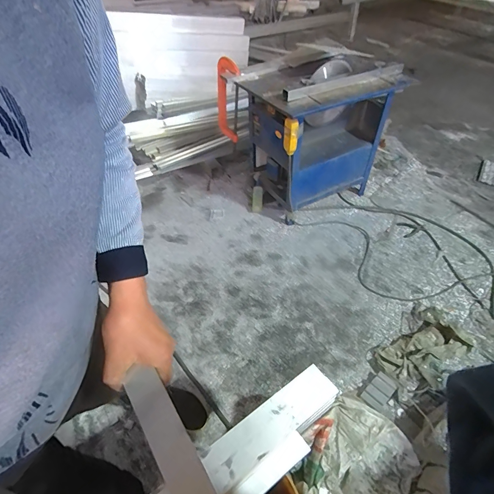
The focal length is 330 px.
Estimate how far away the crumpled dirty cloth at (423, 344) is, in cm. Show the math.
Endpoints: (457, 326), (401, 387)
Physical span ≈ 30.9 cm
Span in the image = sqrt((457 - 401)^2 + (387 - 326)^2) = 83 px
Distance = focal length * physical span / span in the image = 330 * 30.9 / 83 = 122.9 cm
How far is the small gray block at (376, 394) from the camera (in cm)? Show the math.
Endpoints: (389, 376), (368, 406)
Physical span ≈ 12.5 cm
Span in the image = sqrt((389 - 368)^2 + (406 - 376)^2) = 37 px
Distance = focal length * physical span / span in the image = 330 * 12.5 / 37 = 111.5 cm
